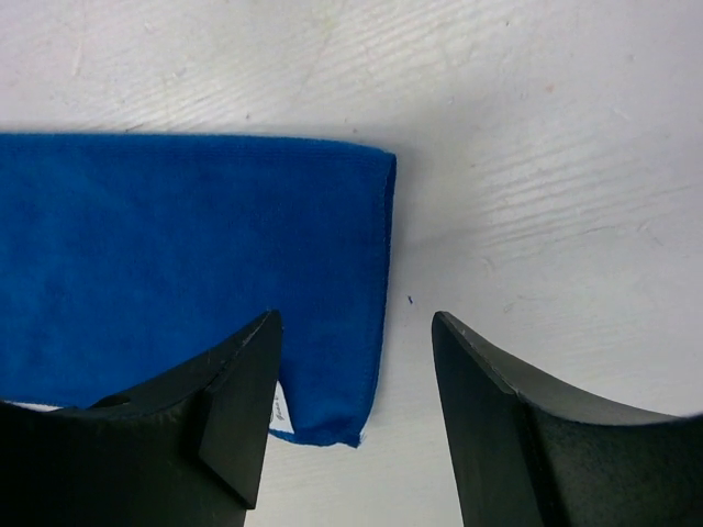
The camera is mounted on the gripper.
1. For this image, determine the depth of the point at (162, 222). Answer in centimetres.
19.4 centimetres
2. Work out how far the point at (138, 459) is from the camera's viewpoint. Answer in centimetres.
5.5 centimetres
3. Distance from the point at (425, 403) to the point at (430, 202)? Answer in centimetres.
10.3 centimetres
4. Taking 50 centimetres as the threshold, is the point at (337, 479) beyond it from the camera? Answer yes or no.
no
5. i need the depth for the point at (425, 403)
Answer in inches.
8.6 inches
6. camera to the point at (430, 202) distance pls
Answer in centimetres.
18.0 centimetres
